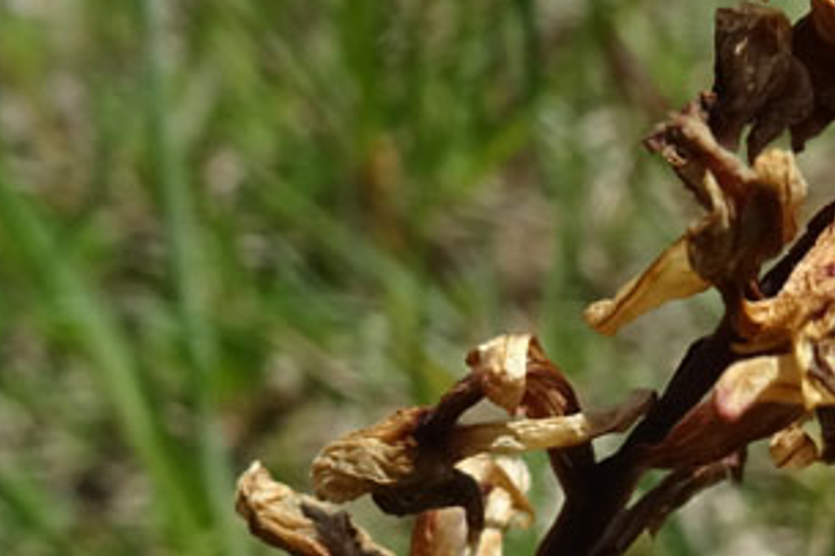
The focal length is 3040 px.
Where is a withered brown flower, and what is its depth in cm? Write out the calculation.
Location: (450, 439)
Edge pixels: (316, 488), (644, 390)
Apparent size = sqrt((644 - 316)^2 + (488 - 390)^2) = 342 px
True size ≈ 1.8 cm
Depth = focal length * true size / apparent size = 3040 * 1.8 / 342 = 16.0 cm
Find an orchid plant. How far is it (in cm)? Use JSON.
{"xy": [677, 442], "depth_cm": 15.1}
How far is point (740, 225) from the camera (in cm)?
14.7
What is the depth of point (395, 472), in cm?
16.1
